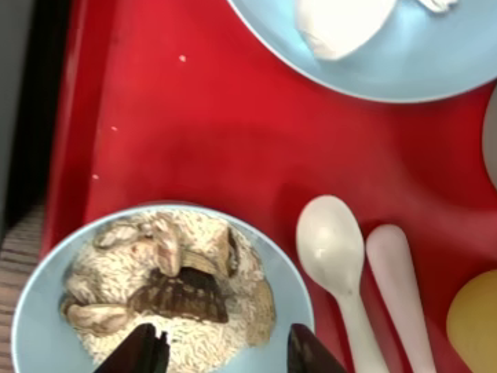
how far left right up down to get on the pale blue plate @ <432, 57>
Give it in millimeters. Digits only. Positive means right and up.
(95, 37)
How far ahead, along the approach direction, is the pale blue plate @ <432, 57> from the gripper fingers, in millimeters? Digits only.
140
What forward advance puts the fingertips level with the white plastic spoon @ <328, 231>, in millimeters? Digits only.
115
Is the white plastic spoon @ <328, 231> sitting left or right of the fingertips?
right
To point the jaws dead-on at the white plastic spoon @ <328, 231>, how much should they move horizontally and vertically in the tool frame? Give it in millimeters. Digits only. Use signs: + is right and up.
(49, -41)
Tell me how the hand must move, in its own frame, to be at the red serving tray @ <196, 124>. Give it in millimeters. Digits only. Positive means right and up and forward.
(-14, 9, 126)
